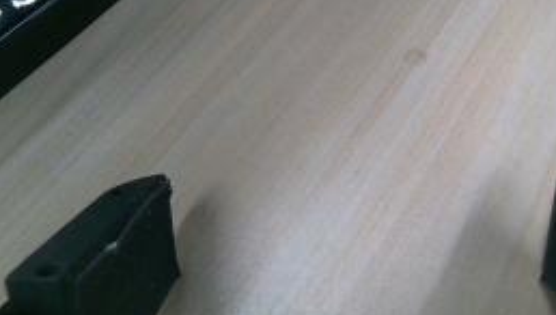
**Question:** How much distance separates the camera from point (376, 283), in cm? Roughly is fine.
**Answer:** approx. 10 centimetres

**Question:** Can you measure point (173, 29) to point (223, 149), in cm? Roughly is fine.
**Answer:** approx. 4 centimetres

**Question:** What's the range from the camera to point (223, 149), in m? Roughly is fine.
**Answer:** approx. 0.12 metres

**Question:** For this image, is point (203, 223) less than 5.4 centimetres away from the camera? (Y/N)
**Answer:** N

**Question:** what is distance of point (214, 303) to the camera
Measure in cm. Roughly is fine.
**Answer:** approx. 10 centimetres

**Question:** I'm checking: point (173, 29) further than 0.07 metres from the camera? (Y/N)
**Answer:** Y

